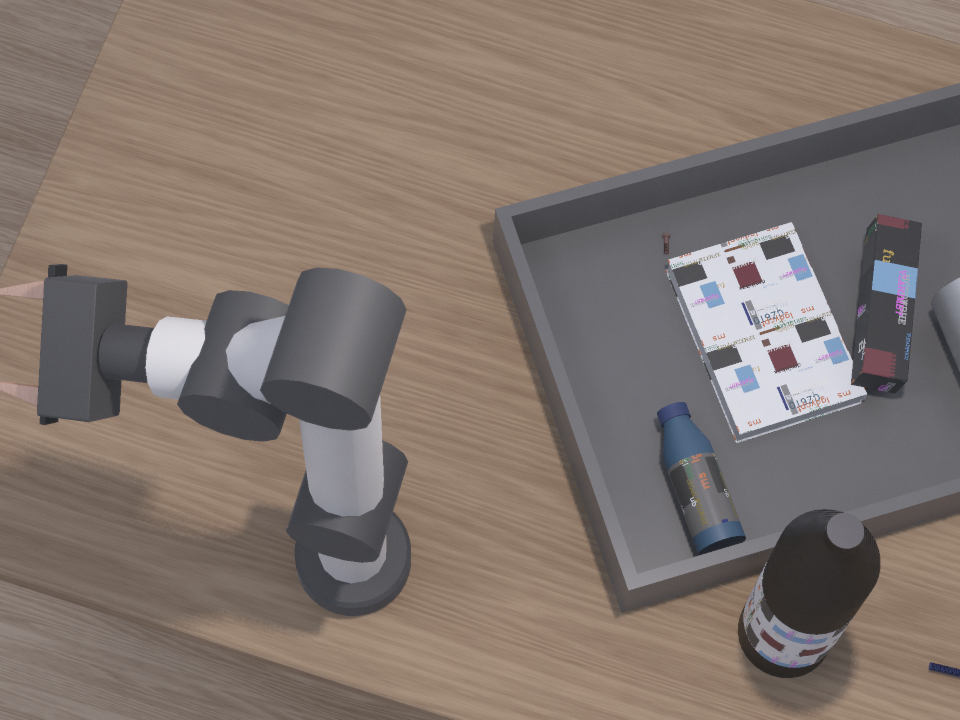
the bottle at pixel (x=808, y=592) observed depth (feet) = 5.8
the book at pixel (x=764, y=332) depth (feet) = 6.9
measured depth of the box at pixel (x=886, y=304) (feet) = 6.8
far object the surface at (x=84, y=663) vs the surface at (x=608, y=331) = surface at (x=84, y=663)
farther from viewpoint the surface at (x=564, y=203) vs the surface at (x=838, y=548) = surface at (x=564, y=203)
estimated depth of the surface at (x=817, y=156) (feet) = 7.2
